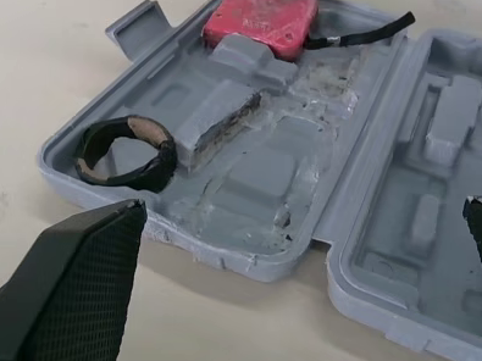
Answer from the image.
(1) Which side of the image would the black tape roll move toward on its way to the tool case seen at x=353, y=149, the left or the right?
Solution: Right
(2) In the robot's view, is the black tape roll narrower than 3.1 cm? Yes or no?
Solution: No
